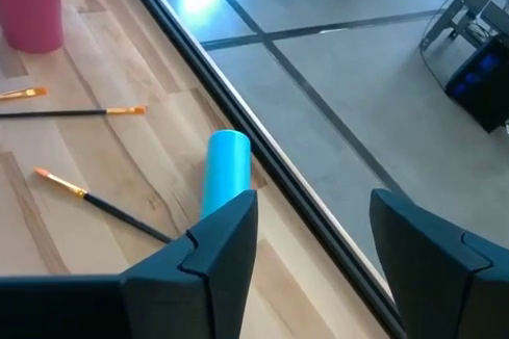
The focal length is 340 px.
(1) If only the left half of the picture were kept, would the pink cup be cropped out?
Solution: no
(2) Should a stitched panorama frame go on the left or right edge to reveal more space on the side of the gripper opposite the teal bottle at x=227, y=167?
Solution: right
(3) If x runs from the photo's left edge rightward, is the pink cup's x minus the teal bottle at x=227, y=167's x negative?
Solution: yes
